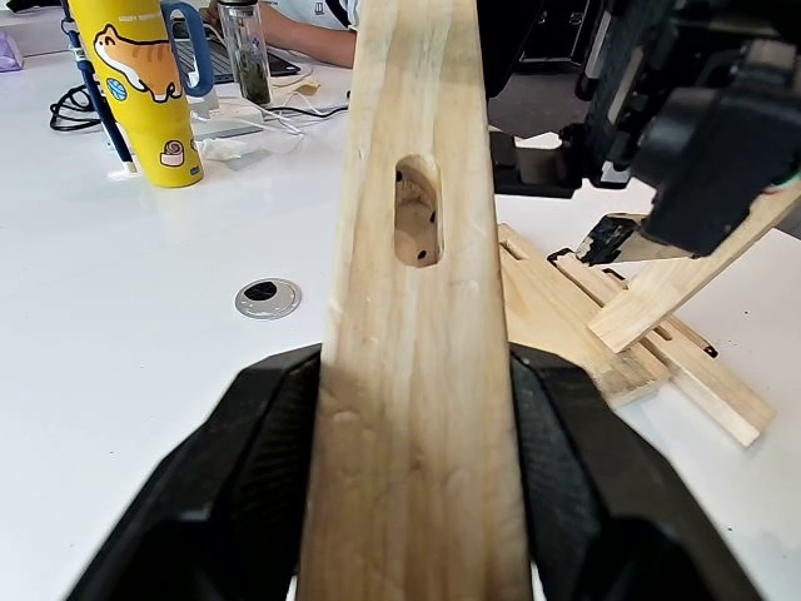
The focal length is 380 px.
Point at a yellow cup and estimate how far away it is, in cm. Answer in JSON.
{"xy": [123, 31], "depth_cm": 37.5}
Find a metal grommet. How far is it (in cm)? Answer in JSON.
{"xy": [265, 299], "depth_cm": 36.0}
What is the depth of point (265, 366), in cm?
7.4
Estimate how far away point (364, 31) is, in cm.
11.7
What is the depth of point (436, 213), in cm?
9.6
